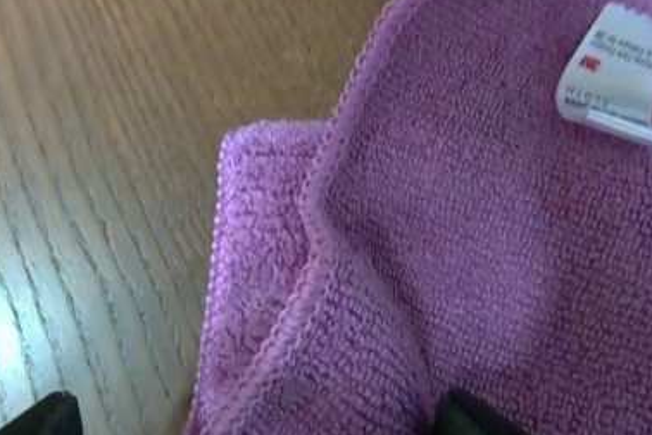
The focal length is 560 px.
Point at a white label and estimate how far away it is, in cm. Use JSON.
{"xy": [625, 61], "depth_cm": 11.2}
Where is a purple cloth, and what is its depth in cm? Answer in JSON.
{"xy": [464, 244], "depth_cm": 10.9}
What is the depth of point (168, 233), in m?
0.143
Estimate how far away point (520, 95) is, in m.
0.115
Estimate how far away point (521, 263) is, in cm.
10.9
